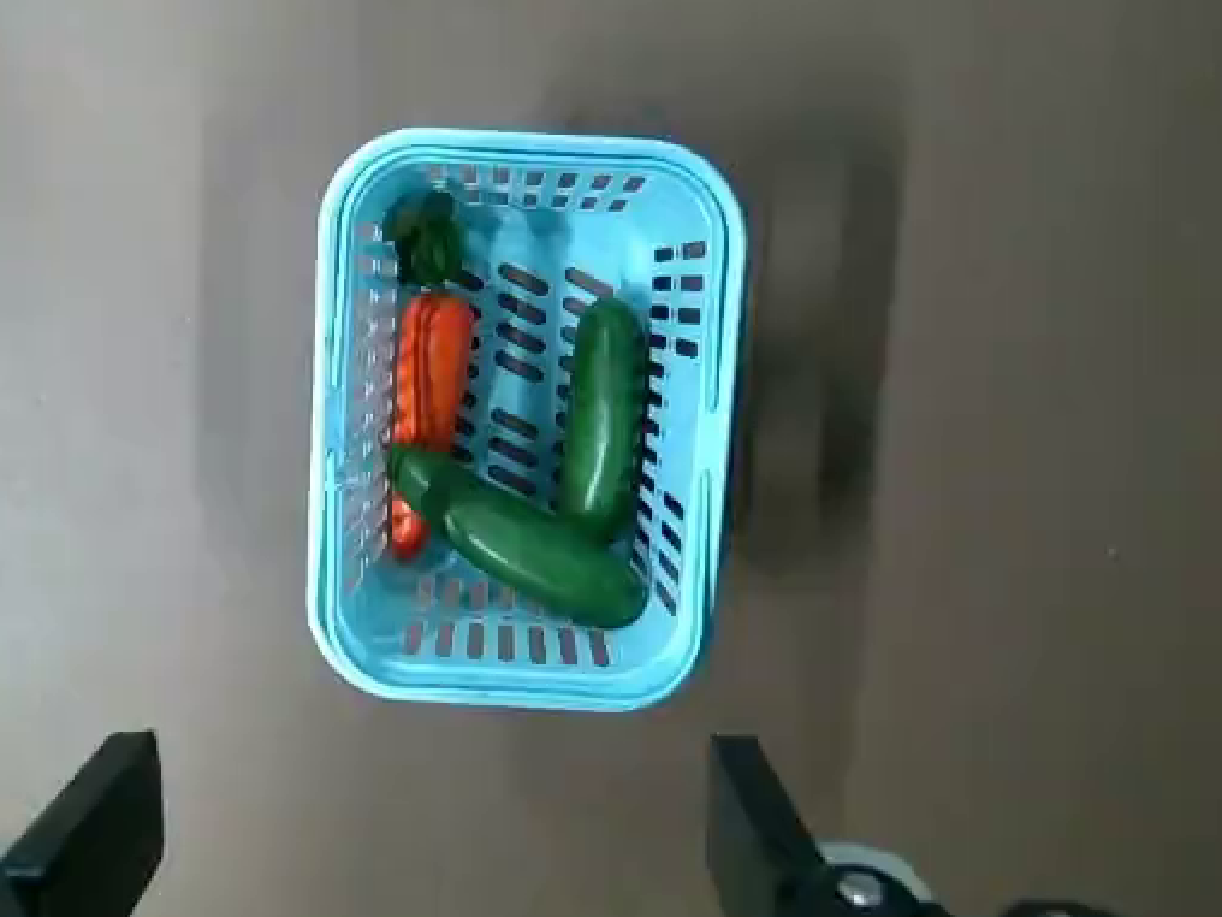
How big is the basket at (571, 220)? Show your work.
Actual size ~ 27.0 cm
Edge pixels: (509, 704), (538, 136)
Apparent size = sqrt((538 - 509)**2 + (704 - 136)**2) = 569 px
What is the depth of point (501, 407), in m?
0.59
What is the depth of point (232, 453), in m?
0.60
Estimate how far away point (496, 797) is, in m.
0.63
